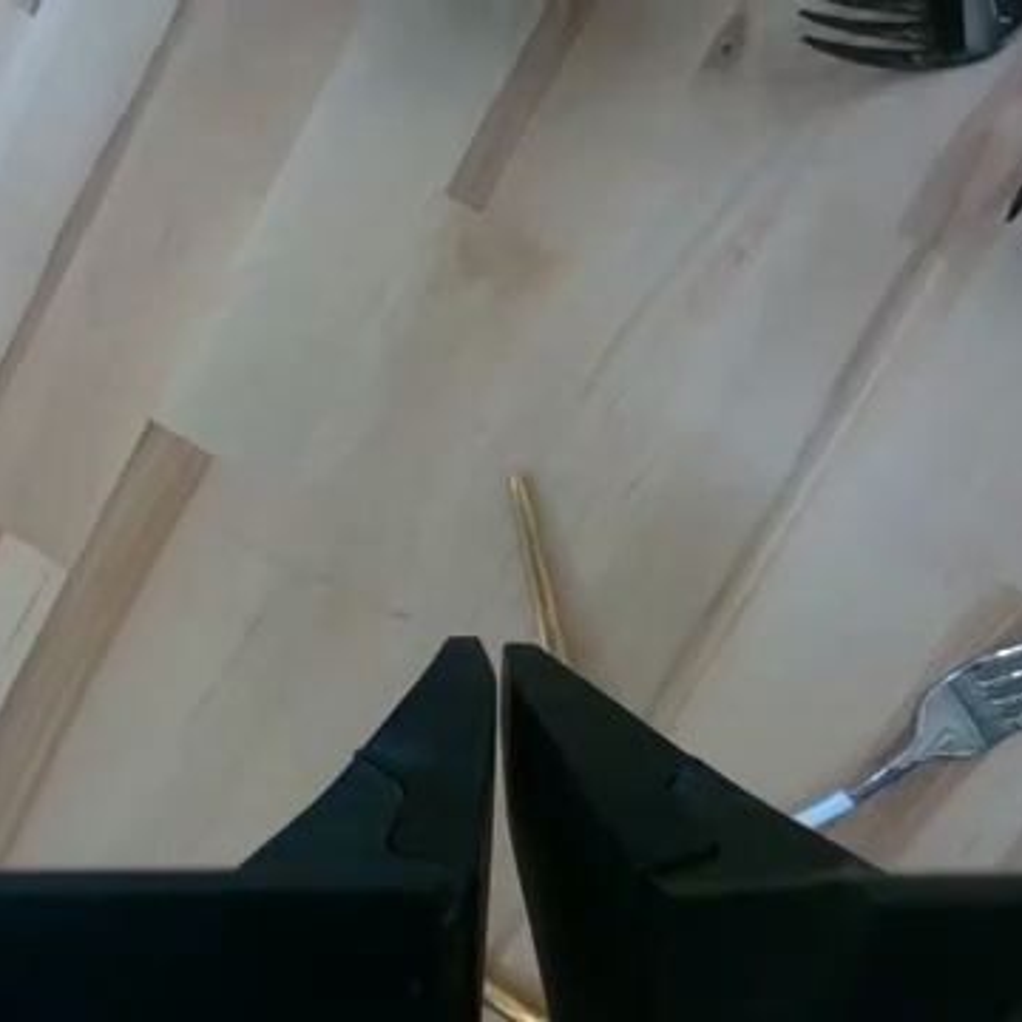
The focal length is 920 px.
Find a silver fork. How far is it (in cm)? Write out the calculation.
Position in the image: (997, 691)
Edge pixels: (948, 675), (983, 749)
Size in pixels = √((983 − 948)² + (749 − 675)²) = 82 px
True size ≈ 2.2 cm
Distance = focal length × true size ÷ size in pixels = 920 × 2.2 ÷ 82 = 24.7 cm
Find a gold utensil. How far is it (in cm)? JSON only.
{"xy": [537, 569], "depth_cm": 25.4}
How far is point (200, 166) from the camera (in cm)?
26.2
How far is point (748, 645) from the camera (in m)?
0.248
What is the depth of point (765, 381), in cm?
24.3
